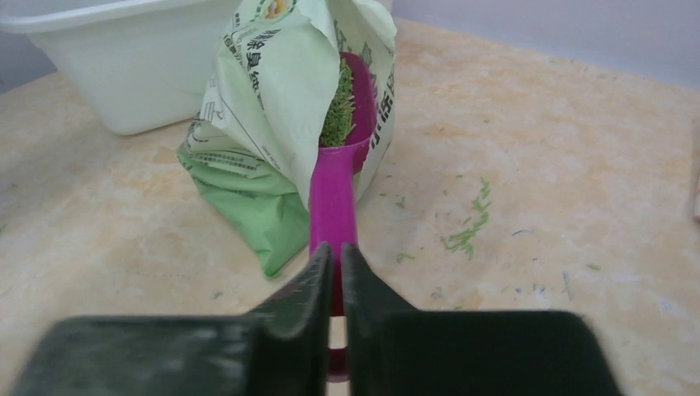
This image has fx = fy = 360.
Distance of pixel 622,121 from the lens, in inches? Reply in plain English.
The z-distance from the camera to pixel 622,121 is 16.0 in.
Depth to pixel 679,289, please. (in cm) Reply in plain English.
In camera coordinates, pixel 679,289 has a depth of 26.8 cm.
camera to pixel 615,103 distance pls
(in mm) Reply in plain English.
Pixel 615,103 is at a depth of 431 mm.
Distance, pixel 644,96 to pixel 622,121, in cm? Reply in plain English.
Pixel 622,121 lies at a distance from pixel 644,96 of about 6.8 cm.
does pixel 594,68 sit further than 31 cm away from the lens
Yes
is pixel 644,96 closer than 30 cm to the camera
No
